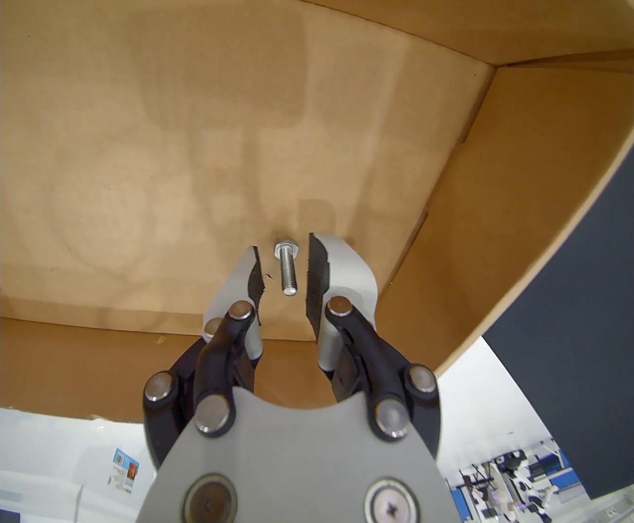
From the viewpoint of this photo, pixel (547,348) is 57.6 cm away.
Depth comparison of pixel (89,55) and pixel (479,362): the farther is pixel (479,362).
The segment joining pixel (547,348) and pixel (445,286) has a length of 78.0 cm.
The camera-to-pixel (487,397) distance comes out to 239.0 cm.
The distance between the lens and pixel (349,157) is 11.5 cm.
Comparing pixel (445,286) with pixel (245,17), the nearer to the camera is pixel (245,17).
